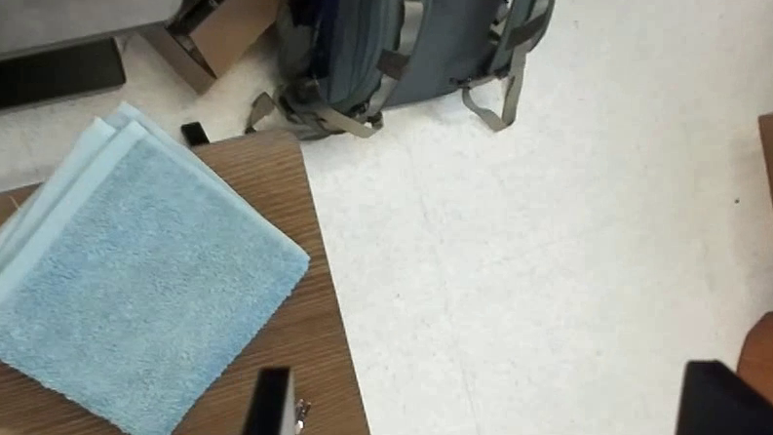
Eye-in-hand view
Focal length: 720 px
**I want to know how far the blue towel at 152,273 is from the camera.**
47.1 cm

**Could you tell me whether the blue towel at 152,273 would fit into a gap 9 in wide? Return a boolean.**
true

